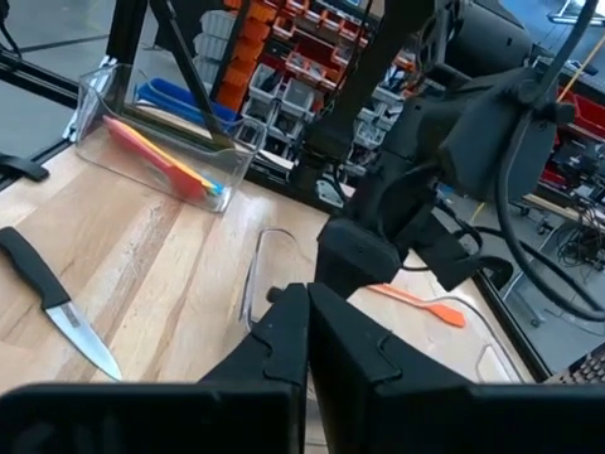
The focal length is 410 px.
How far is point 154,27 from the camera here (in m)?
0.64

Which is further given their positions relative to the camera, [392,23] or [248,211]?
[248,211]

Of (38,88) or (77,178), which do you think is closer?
(77,178)

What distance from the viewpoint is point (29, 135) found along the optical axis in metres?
2.12

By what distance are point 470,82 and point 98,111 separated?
511 mm

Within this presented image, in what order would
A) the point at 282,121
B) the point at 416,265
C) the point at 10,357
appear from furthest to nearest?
the point at 282,121
the point at 416,265
the point at 10,357

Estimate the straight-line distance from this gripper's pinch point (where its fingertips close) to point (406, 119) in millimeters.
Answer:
248

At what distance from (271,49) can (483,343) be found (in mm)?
2221

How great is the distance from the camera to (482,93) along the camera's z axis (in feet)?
0.82

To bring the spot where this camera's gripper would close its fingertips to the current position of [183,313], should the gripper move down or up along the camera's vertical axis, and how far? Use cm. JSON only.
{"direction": "down", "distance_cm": 6.7}

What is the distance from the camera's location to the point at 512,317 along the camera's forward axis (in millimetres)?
688

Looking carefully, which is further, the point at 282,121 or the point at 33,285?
the point at 282,121

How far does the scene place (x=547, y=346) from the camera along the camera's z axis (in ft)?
8.70

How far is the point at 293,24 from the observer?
2.31m

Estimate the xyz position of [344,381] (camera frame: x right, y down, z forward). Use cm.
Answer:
(0.7, 2.7, 7.0)

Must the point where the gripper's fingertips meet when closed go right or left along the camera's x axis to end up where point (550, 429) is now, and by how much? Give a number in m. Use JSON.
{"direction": "right", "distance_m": 0.021}

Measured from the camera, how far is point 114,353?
322mm

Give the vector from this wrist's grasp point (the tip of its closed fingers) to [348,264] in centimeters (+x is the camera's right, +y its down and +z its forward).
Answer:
(3.0, 0.6, 16.4)

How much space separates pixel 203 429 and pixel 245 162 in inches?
21.16

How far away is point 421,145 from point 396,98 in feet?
7.03

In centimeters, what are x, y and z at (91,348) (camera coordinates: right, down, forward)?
(-17.2, 9.9, 31.3)

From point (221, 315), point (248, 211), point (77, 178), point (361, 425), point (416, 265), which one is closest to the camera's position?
point (361, 425)

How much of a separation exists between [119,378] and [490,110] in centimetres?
32.0

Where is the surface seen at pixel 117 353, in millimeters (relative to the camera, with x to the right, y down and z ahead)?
(-154, 106, 324)

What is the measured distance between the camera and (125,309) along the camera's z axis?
36.5 cm

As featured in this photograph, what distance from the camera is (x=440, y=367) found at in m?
0.06

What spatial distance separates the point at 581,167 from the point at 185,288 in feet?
14.06
